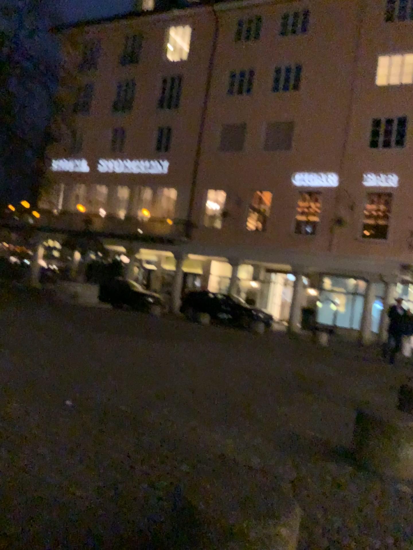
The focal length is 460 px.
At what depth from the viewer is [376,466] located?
131 inches

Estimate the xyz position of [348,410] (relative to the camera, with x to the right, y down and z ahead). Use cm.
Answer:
(152, 151, 492)

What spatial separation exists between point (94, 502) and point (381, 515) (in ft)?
5.18

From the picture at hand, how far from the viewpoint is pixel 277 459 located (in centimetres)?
318

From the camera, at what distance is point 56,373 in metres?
4.51

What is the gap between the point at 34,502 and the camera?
7.14 feet

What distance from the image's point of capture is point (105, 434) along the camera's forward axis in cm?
314

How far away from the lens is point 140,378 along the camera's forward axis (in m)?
4.89

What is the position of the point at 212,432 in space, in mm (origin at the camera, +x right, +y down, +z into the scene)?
(55, 1250, 3531)

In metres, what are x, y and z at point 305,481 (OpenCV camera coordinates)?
(0.63, 1.34, 2.91)

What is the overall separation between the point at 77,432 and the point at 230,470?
1.54 m

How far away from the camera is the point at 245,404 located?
14.9 feet

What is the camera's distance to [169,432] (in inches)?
134

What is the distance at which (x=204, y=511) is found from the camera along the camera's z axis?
5.30 feet
